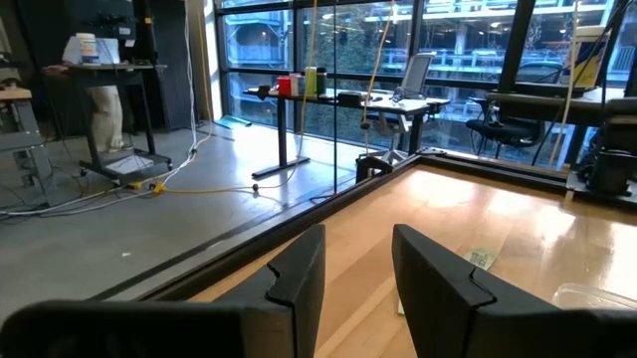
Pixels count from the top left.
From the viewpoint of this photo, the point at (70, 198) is 2.04 m away.
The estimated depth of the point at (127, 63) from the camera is 2.24 m.
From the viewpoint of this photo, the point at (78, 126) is 2.95 m away.
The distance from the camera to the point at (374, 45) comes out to 2.75 m.
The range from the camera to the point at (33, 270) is 1.39 m.
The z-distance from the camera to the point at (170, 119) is 3.29 m.
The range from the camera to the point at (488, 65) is 2.42 m.
